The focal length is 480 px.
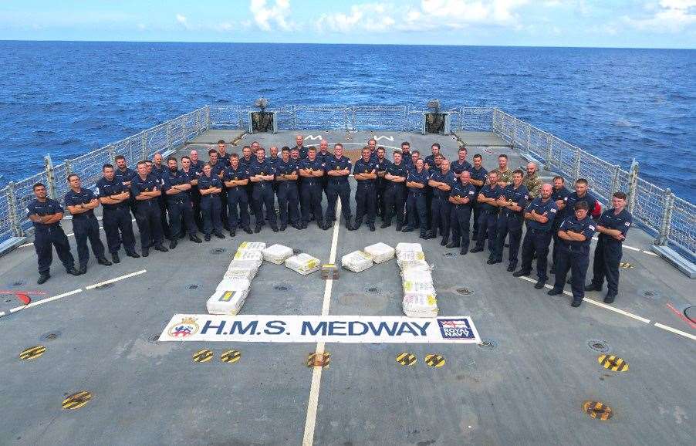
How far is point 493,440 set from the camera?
18.1 ft

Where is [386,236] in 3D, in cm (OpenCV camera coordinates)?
(95, 34, 1183)

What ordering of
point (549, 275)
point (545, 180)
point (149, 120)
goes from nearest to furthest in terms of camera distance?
point (549, 275), point (545, 180), point (149, 120)

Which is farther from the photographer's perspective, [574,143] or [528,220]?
[574,143]

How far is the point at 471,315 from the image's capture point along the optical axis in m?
8.23

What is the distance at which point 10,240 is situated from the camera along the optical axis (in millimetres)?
11023

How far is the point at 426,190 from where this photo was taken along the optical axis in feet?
38.5

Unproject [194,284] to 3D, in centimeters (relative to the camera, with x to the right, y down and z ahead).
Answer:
(-300, 120, 932)

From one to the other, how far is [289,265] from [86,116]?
49596 millimetres

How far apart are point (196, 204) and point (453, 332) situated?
7.12m

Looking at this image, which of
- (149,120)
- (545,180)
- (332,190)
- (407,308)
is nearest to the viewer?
(407,308)

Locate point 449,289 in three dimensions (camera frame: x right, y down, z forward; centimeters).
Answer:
(195, 128, 915)

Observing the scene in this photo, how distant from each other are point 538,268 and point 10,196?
11.5 meters

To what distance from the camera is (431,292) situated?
27.6ft

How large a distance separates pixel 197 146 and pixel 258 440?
16282 mm

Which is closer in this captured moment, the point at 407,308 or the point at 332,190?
the point at 407,308

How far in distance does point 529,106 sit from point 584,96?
1834 cm

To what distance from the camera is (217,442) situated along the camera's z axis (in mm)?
5484

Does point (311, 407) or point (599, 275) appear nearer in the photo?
point (311, 407)

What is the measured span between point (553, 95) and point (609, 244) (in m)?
74.7

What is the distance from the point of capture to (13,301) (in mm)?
8656

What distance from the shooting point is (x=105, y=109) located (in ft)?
179

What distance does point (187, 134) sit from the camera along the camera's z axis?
21.2 metres
